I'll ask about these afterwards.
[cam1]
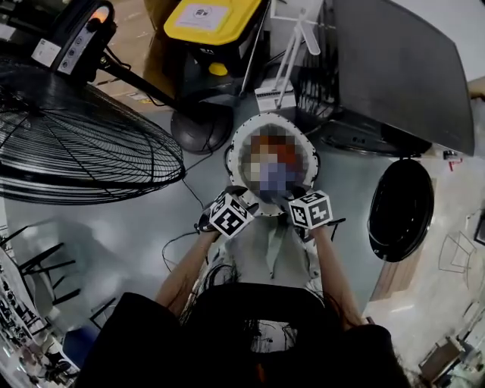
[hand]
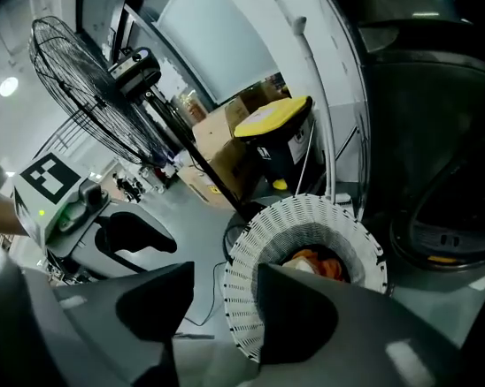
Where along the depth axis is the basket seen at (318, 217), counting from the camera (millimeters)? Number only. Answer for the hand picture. 424
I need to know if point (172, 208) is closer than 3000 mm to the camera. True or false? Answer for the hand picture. True
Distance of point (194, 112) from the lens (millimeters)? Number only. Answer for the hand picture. 1078
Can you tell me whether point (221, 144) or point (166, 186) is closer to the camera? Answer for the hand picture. point (221, 144)
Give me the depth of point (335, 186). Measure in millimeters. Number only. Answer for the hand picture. 477
